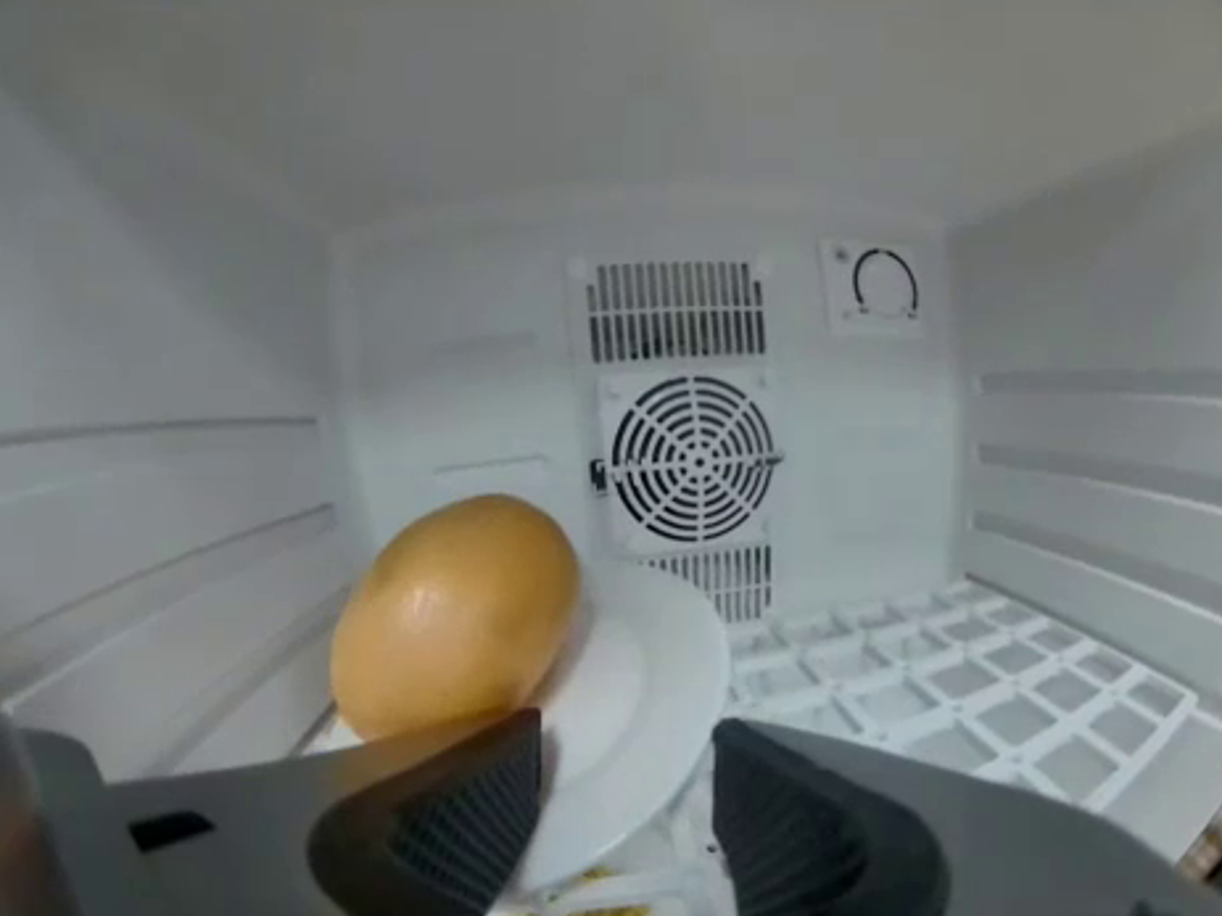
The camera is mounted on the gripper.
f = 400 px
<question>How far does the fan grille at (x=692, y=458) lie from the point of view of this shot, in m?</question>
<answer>0.19m</answer>
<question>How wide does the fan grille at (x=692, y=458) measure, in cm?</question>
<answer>8cm</answer>
